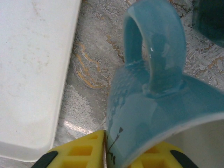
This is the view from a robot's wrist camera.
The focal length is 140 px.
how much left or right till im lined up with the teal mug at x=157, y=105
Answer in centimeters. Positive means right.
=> 1.8
